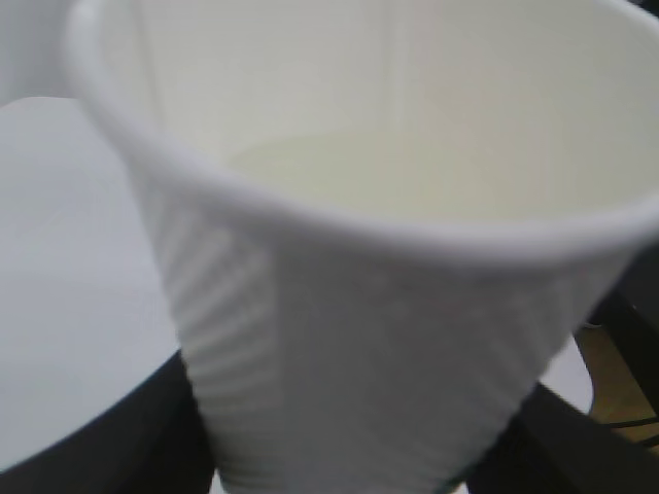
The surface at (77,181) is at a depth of 46.4 cm.
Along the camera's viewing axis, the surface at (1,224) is 40.6 cm out.
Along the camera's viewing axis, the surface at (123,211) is 43.2 cm out.
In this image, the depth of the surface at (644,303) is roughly 29.8 cm.
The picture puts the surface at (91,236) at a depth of 39.7 cm.
